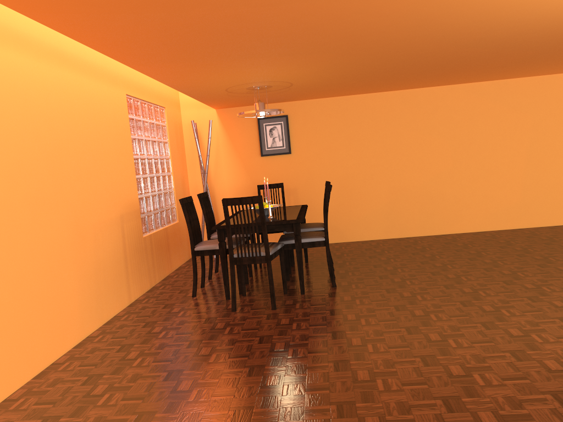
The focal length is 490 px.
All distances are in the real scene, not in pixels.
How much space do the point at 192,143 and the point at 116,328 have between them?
3.04 metres

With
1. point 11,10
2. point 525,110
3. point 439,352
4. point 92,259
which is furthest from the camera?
point 525,110

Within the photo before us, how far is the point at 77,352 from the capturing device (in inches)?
114

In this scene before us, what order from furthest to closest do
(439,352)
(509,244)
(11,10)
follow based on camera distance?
(509,244)
(11,10)
(439,352)

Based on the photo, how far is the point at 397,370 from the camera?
2.26 metres

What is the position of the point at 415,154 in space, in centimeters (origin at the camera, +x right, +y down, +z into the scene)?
(156, -66, 567)

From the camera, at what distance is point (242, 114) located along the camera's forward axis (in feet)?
14.2

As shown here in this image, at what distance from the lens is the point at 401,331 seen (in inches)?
108

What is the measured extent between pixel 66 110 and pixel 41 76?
30cm

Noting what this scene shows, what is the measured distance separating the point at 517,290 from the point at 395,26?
1934 mm

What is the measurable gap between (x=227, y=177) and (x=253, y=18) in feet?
11.7

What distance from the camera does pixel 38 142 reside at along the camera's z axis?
2807mm

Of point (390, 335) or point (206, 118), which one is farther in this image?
point (206, 118)

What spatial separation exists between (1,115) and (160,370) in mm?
1544

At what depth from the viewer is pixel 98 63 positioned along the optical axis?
3.68 m

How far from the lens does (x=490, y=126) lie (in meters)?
5.57

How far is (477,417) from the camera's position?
1.80m

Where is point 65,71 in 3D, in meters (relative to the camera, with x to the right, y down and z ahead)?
(-1.41, -0.91, 3.18)

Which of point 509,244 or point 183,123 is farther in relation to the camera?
point 183,123

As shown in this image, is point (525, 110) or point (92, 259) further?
point (525, 110)

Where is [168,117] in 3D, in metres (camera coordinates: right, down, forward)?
(-1.23, -1.02, 5.32)

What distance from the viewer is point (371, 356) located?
96.3 inches

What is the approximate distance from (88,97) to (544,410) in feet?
10.7
